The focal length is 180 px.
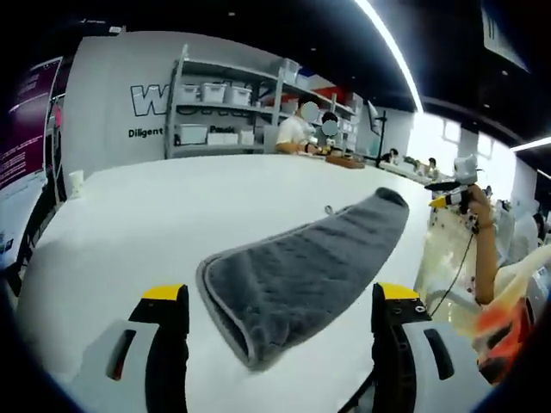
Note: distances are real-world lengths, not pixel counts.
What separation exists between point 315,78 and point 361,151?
108.19 inches

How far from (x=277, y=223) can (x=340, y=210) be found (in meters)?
0.200

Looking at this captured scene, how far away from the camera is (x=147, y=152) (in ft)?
6.562

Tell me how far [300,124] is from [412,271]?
162.5 cm

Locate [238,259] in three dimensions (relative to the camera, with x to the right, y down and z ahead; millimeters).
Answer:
(-58, 75, 247)

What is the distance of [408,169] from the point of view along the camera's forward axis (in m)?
2.875

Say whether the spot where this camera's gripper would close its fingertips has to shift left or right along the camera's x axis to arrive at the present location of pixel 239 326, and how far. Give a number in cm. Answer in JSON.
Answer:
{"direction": "left", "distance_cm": 3.6}

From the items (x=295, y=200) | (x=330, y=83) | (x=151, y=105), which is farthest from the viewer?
(x=330, y=83)

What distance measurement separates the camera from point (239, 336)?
0.480 feet

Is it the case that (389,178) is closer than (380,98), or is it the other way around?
(389,178)

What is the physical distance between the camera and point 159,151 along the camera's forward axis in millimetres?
2121

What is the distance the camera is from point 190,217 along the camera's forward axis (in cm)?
35.8

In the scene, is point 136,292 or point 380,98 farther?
point 380,98

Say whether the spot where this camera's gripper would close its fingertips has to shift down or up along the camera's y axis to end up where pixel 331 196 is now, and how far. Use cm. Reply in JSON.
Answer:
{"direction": "up", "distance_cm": 8.4}

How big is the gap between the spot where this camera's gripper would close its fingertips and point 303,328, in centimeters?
7.9

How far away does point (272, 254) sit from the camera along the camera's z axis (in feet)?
0.906

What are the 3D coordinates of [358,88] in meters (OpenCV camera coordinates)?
(2.298, -3.407, 4.086)

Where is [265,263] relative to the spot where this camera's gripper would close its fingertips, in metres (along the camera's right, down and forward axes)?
(-0.017, 0.033, 0.131)

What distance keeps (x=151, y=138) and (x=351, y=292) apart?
278.1 centimetres

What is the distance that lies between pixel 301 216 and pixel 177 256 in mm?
289

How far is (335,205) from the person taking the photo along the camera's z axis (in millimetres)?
532

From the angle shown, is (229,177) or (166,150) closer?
(229,177)

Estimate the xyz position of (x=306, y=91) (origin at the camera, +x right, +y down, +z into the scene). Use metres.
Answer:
(0.499, -2.041, 2.762)

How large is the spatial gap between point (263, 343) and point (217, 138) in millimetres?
2546

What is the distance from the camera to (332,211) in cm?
48.2

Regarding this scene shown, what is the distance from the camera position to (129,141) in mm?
1744

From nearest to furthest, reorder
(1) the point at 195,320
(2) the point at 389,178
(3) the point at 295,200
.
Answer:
(1) the point at 195,320, (3) the point at 295,200, (2) the point at 389,178
